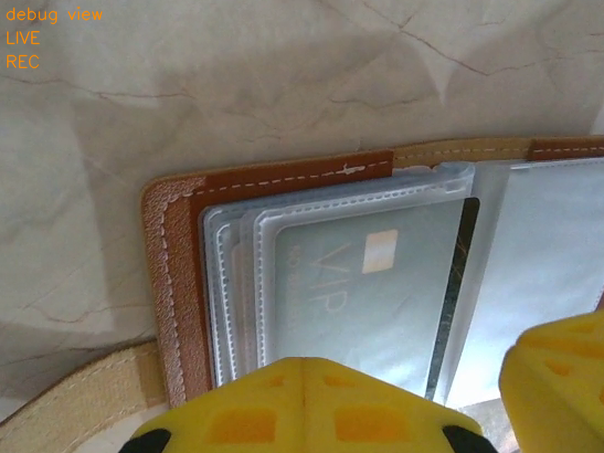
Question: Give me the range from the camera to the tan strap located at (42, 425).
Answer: Along the camera's viewing axis, the tan strap located at (42, 425) is 8.9 cm out.

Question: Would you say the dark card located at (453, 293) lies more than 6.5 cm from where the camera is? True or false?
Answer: True

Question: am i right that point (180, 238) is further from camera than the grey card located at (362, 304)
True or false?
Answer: False

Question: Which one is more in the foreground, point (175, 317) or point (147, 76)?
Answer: Measured from the camera, the closer of point (175, 317) and point (147, 76) is point (147, 76).

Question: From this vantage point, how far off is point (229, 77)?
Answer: The distance between the lens and point (229, 77) is 8.2 cm.

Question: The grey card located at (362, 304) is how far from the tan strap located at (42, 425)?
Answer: The estimated distance from the grey card located at (362, 304) to the tan strap located at (42, 425) is 7.4 cm.

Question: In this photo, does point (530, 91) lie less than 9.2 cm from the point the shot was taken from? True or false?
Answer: False

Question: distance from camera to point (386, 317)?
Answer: Point (386, 317) lies at roughly 11.5 cm from the camera.

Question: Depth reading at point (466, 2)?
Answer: The distance between the camera and point (466, 2) comes out to 9.6 cm.

